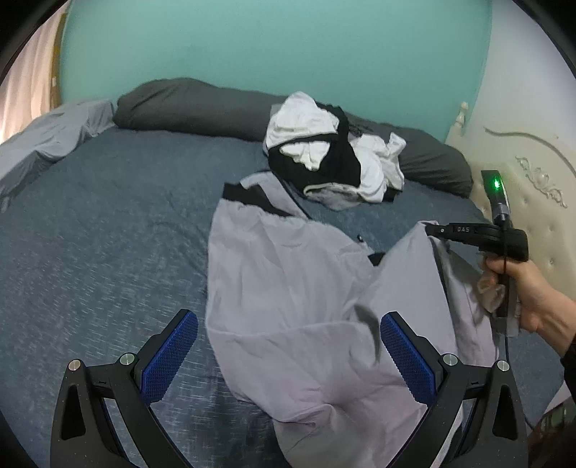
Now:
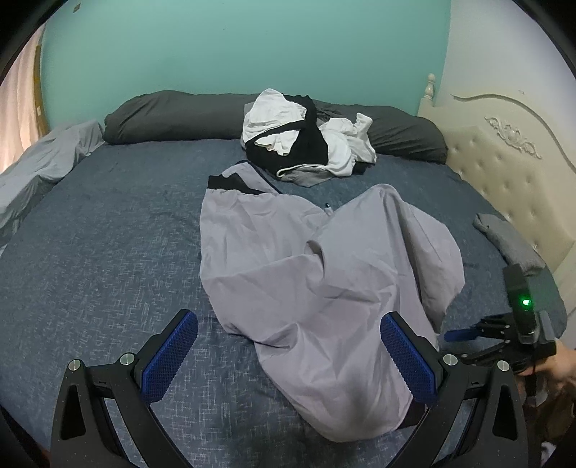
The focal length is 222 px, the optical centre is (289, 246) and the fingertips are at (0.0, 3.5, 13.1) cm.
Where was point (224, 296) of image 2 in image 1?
[237, 358]
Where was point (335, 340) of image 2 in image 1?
[378, 427]
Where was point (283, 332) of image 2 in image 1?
[311, 413]
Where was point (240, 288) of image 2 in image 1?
[261, 353]
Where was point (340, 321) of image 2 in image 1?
[387, 407]
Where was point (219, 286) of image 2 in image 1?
[232, 345]
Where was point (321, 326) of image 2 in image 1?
[362, 411]
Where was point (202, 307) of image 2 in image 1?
[205, 362]
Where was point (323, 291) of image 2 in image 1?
[372, 376]
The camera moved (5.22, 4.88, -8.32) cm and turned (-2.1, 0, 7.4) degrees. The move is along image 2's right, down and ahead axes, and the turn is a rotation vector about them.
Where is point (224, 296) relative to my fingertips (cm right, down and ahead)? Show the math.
Same point in image 1: (237, 358)
Lens distortion: too large to triangulate
Estimated depth ~ 29.7 cm
Right of the camera ~ -9.1 cm
Down from the camera ~ 7.1 cm
Offset = (right, down, depth) - fingertips = (-9.1, 7.1, 29.7) - (0.0, 3.5, 13.1) = (-9.1, 3.6, 16.6) cm
Would closing now pinch that exact spot? no
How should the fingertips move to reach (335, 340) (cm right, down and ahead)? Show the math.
Same point in image 1: (378, 427)
Lens distortion: too large to triangulate
Estimated depth ~ 23.9 cm
Right of the camera ~ 5.4 cm
Down from the camera ~ 11.0 cm
Offset = (right, down, depth) - fingertips = (5.4, 11.0, 23.9) - (0.0, 3.5, 13.1) = (5.4, 7.5, 10.8) cm
Would closing now pinch that exact spot? no
